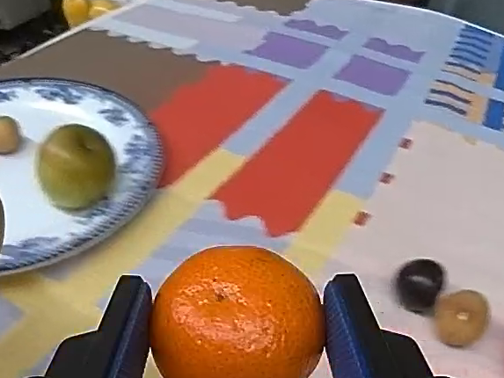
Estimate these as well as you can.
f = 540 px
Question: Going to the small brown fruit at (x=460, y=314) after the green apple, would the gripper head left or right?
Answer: right

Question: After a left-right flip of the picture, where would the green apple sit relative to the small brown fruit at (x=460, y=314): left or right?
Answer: right

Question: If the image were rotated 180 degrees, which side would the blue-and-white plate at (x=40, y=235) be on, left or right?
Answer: right

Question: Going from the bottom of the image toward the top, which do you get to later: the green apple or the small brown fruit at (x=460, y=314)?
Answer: the green apple

